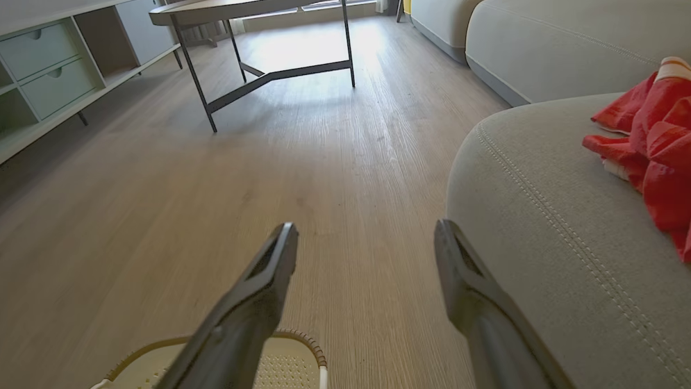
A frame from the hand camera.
sensor-to-pixel [355, 11] distance (cm) ... 317
more distant of pixel [11, 113] / pixel [55, 316] ... pixel [11, 113]
pixel [5, 176] → pixel [96, 173] length (cm) ... 47
pixel [410, 81] distance from pixel [55, 316] (cm) ... 148
measured depth of pixel [111, 345] (cm) ... 69
sensor-to-pixel [96, 173] distance (cm) ... 130
distance from camera to pixel [410, 81] (cm) ... 158
